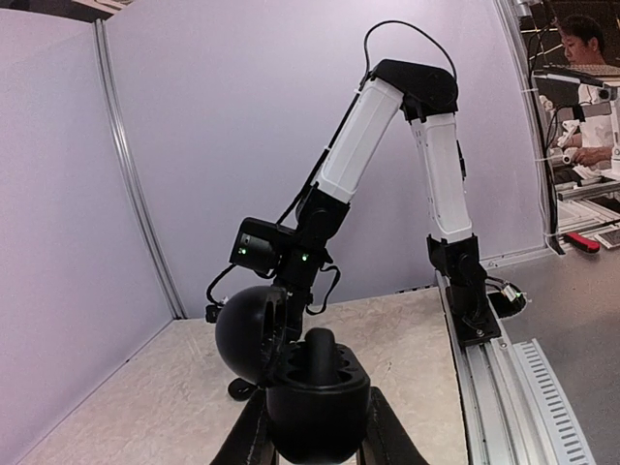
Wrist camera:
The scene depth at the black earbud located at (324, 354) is 7.4 cm.
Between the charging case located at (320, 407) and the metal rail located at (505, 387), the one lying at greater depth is the metal rail.
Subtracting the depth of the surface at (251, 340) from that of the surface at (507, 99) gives 52.2 cm.
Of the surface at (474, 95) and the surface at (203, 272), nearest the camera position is the surface at (474, 95).
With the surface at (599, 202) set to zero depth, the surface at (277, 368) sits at -79.9 cm.
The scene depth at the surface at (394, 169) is 71.8 cm.
